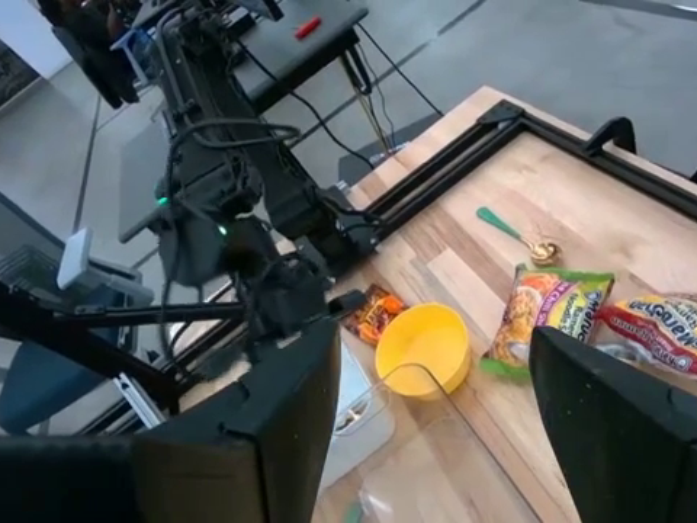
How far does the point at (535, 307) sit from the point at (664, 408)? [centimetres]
48.1 centimetres.
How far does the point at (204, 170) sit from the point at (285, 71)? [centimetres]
69.2 centimetres.
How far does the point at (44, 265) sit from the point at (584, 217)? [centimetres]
179.6 centimetres.
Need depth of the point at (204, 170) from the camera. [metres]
0.485 metres.
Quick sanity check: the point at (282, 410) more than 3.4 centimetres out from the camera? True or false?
True.
